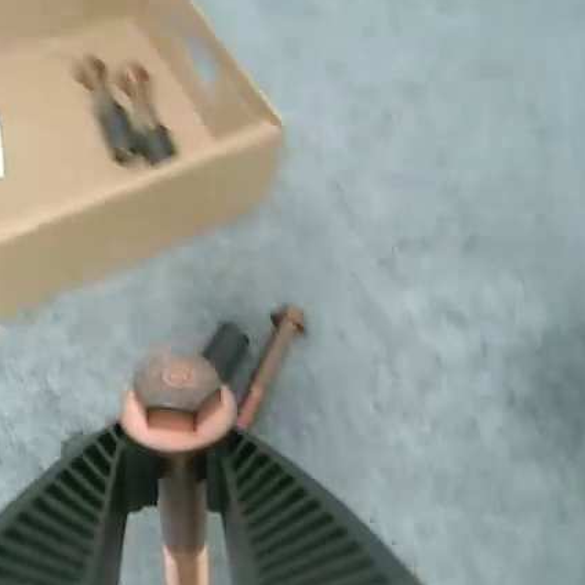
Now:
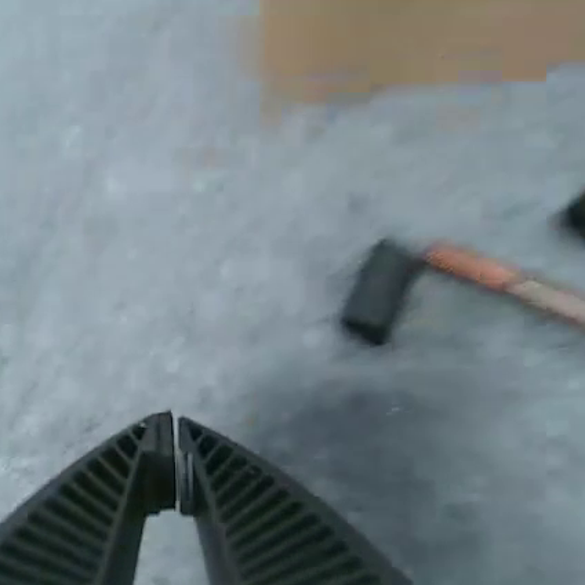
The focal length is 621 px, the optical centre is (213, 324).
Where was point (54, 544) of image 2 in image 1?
on the gripper
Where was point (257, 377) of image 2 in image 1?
hidden
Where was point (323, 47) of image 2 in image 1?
out of view
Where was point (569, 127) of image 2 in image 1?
[185, 301]
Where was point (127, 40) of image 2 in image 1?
out of view
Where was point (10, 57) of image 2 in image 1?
out of view
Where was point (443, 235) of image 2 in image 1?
[115, 413]
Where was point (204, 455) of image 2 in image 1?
on the gripper
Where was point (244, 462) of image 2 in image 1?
on the gripper
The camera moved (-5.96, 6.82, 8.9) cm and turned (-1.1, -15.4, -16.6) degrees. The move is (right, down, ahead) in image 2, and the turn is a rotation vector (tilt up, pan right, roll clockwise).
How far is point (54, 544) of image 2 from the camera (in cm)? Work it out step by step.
Same point in image 1: it moves with the camera, so can't triangulate
Depth by eye: about 9.2 cm
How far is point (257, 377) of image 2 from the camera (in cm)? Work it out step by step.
Same point in image 1: hidden, so can't triangulate
Depth by eye: about 21.1 cm
